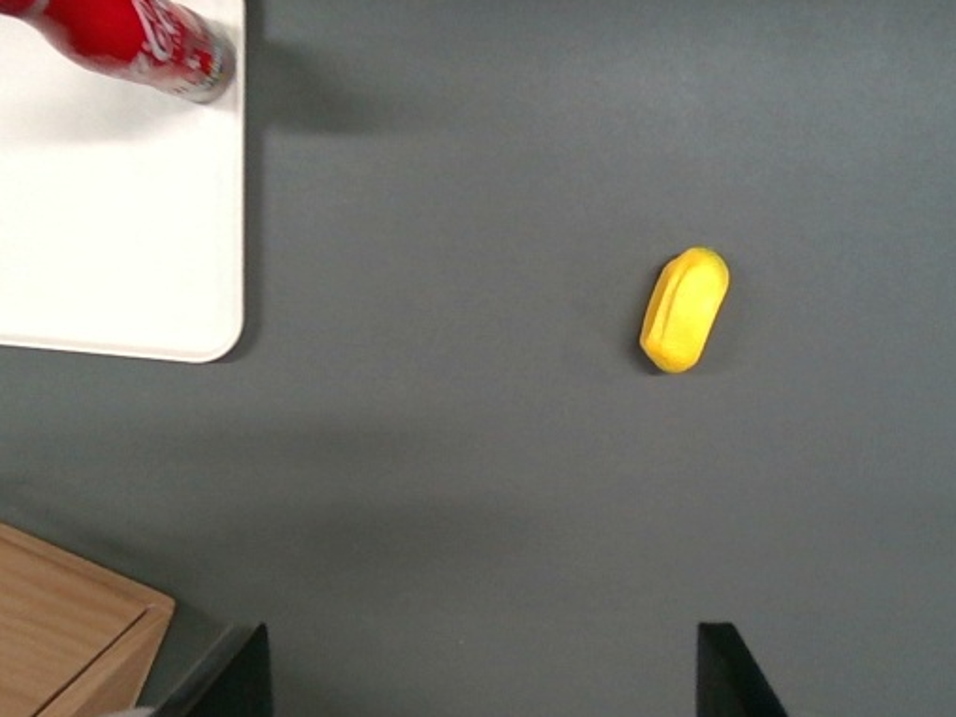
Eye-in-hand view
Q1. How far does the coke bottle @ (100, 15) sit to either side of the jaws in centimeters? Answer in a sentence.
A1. The side-to-side move that centers the gripper on the coke bottle @ (100, 15) is 19.2 centimeters to the left.

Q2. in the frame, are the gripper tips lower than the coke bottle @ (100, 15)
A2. Yes.

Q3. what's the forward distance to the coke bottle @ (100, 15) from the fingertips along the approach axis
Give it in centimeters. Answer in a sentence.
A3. Projected onto the approach axis, the distance from the fingertips to the coke bottle @ (100, 15) comes to 21.6 centimeters.

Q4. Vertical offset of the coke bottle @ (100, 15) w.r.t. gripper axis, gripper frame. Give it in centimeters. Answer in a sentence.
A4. From the hand camera's perspective, the coke bottle @ (100, 15) is offset from the gripper centerline by 20.6 centimeters up.

